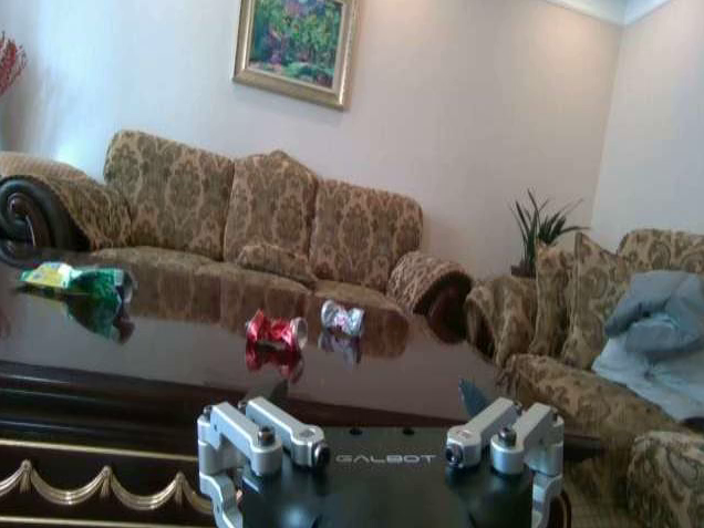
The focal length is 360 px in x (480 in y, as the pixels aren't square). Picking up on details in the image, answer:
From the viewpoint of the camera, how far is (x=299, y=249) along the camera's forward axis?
92.74 inches

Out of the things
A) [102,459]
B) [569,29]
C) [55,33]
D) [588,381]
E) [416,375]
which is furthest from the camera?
[569,29]

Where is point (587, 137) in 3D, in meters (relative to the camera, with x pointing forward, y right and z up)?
(2.984, 1.980, 0.797)

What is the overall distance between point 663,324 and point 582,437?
76.4 centimetres

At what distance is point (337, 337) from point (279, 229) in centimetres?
147.5

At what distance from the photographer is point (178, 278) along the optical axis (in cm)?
115.9

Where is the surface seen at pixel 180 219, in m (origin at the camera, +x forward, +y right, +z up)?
(2.233, -1.057, 0.208)

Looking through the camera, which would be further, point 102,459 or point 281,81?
point 281,81

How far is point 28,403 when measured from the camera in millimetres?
539

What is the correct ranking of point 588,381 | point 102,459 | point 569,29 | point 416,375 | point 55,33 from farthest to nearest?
point 569,29 → point 55,33 → point 588,381 → point 416,375 → point 102,459

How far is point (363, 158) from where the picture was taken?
107.70 inches

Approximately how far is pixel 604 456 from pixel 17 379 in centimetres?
136.5

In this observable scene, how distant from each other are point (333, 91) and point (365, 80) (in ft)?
0.839

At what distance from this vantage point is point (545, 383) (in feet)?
4.248

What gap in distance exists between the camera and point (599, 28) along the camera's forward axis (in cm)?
293.0

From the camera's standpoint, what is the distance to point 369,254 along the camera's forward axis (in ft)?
7.881

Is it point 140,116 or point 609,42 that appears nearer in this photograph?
point 140,116

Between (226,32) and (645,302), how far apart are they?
8.719 ft

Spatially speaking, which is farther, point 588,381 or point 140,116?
point 140,116

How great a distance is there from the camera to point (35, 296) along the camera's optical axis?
0.776m

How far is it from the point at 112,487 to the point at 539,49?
3.367 m

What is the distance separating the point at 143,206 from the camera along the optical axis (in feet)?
7.209

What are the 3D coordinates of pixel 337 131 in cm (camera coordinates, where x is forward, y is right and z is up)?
(269.3, -10.8, 74.7)
